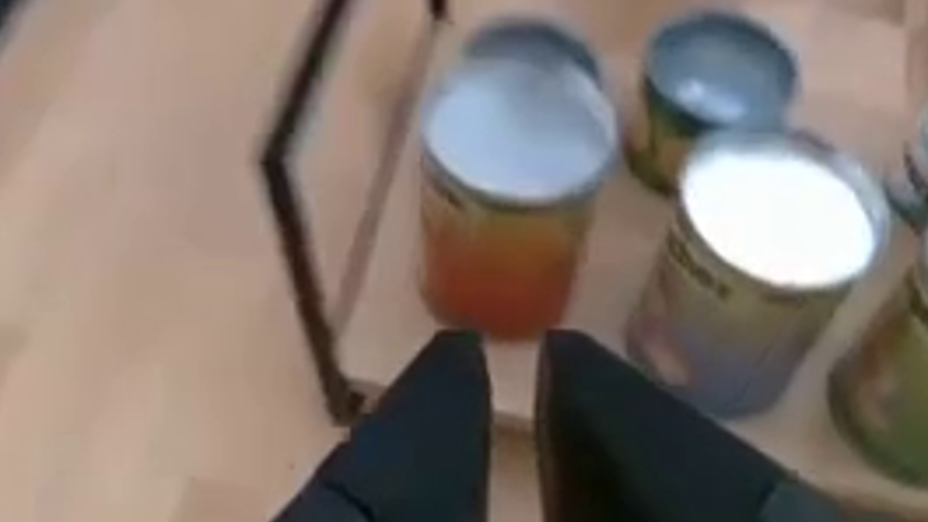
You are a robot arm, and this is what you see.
To reach the orange-labelled can at [520, 117], the silver-topped can at [775, 236] would have to move horizontally in the image, toward the left.
Toward the orange-labelled can at [520, 117], the silver-topped can at [775, 236] must move in the image in this vertical direction: up.
